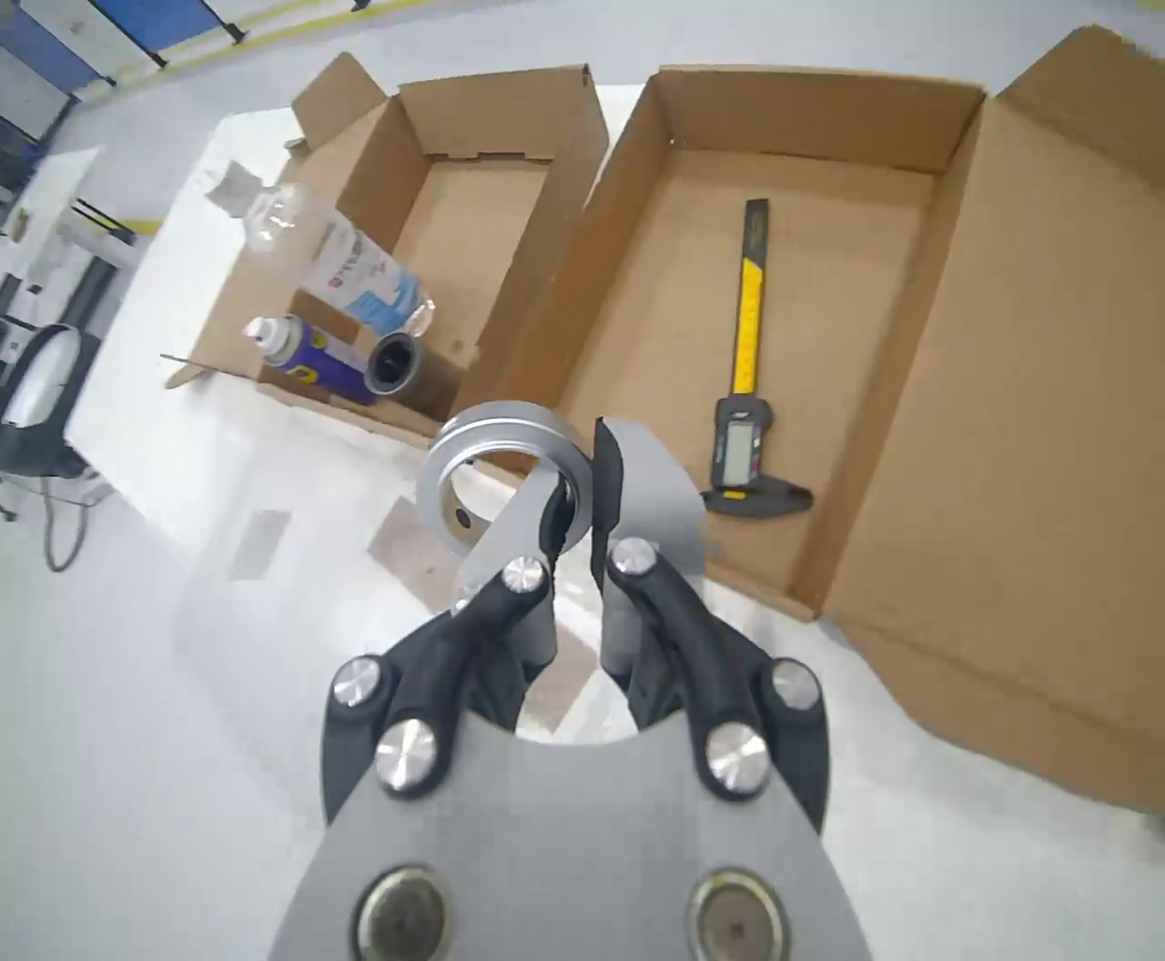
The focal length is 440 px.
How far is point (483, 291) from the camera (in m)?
0.393
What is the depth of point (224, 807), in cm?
116.7
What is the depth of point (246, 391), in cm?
48.2
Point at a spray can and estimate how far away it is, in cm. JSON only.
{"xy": [317, 359], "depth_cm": 33.8}
